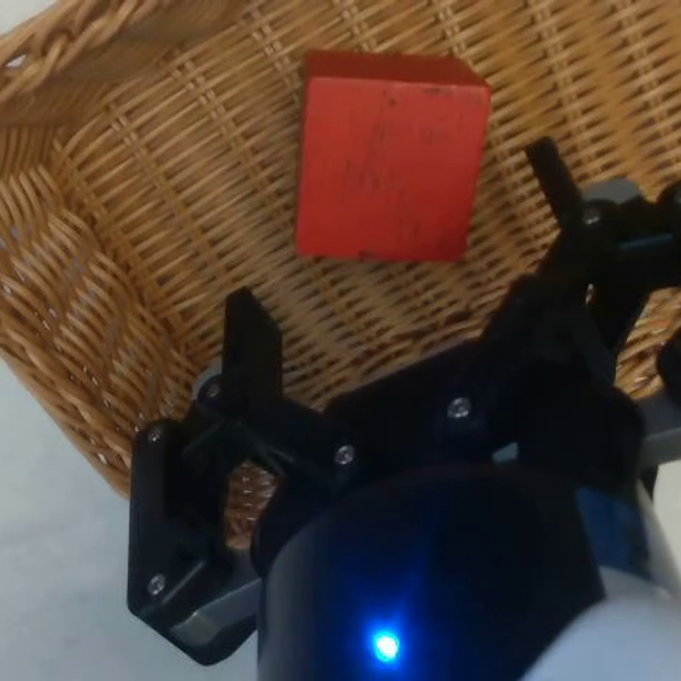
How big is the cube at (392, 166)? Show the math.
Actual span ≈ 6.4 cm
Edge pixels: (388, 260), (399, 53)
Apparent span = √((399 − 388)² + (260 − 53)²) = 207 px
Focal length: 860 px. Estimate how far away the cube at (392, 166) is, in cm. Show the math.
Depth = focal length × actual span ÷ apparent span = 860 × 6.4 ÷ 207 = 26.6 cm
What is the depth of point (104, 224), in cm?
29.9
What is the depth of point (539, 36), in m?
0.28
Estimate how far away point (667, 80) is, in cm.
28.1
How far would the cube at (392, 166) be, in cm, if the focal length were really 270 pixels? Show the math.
Depth = focal length × actual span ÷ apparent span = 270 × 6.4 ÷ 207 = 8.3 cm
